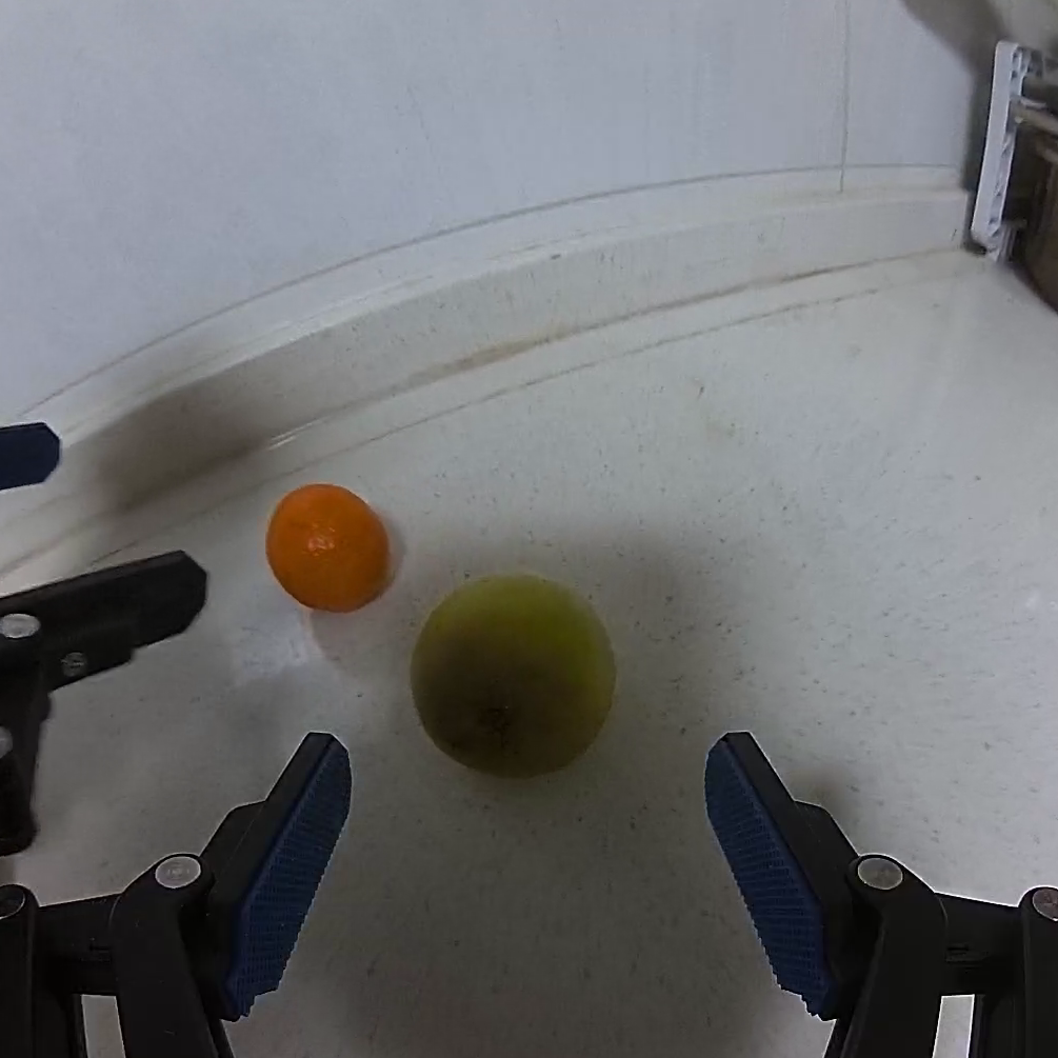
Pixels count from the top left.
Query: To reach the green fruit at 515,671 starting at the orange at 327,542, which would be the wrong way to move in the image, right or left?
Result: Left
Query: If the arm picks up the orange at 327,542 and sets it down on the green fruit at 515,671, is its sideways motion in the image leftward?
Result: No
